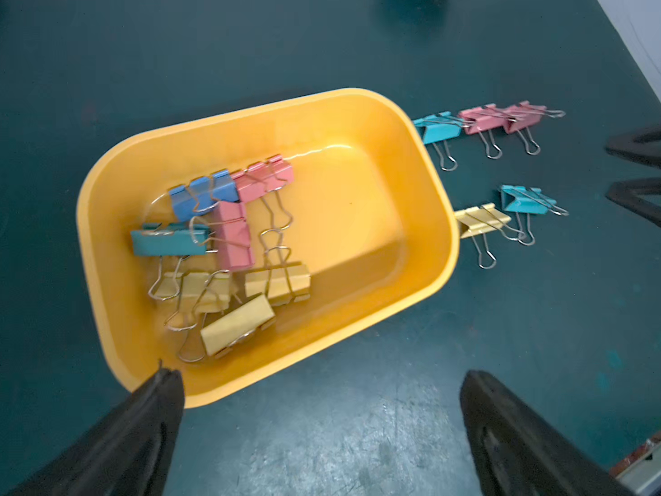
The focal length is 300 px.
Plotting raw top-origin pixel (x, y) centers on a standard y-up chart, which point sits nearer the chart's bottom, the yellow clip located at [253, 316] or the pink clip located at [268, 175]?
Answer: The pink clip
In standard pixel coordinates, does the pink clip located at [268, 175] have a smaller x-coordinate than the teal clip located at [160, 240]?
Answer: No
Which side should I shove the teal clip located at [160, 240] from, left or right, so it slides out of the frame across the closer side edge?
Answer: Right
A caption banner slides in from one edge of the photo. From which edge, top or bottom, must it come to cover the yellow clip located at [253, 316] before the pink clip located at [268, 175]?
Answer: Bottom
